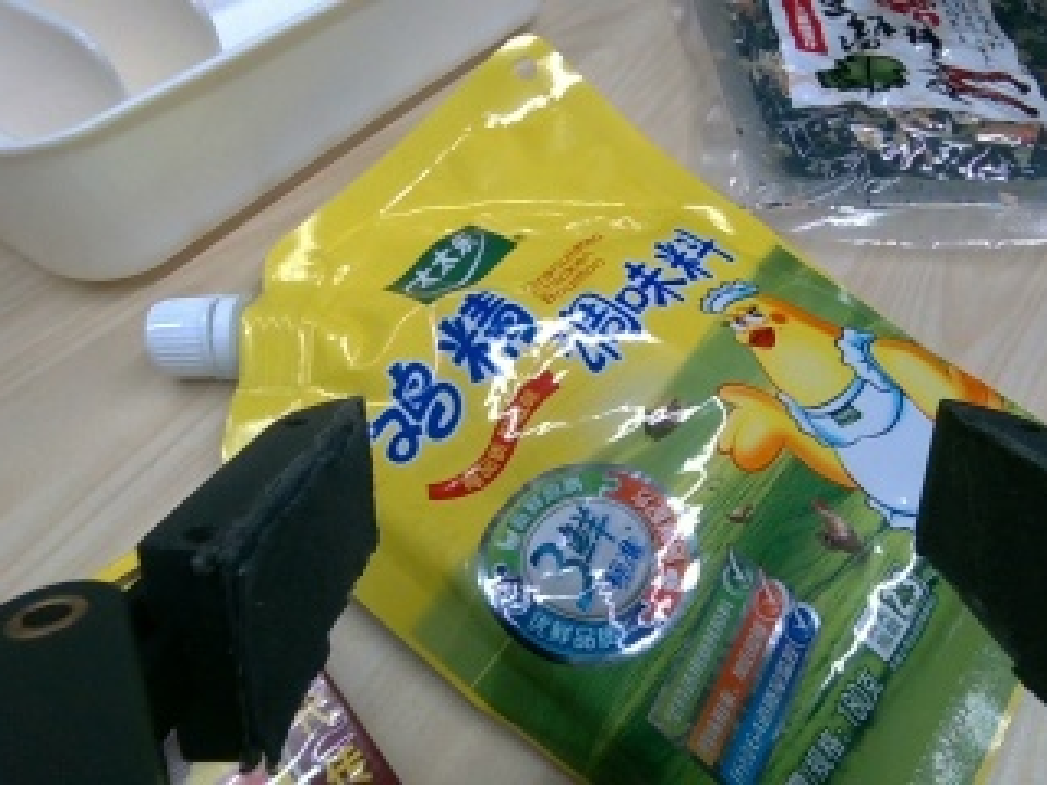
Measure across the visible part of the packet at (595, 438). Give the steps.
Actual size ≈ 20.4 cm
Edges: (311, 217), (992, 748)
Size in the image = √((992 − 311)² + (748 − 217)²) = 864 px
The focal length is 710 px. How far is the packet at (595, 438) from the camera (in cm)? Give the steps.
Depth = focal length × actual size ÷ size in the image = 710 × 20.4 ÷ 864 = 16.8 cm
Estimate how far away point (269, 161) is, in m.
0.205
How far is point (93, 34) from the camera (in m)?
0.176
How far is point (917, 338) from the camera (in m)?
0.206
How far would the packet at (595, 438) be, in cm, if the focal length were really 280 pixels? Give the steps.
Depth = focal length × actual size ÷ size in the image = 280 × 20.4 ÷ 864 = 6.6 cm
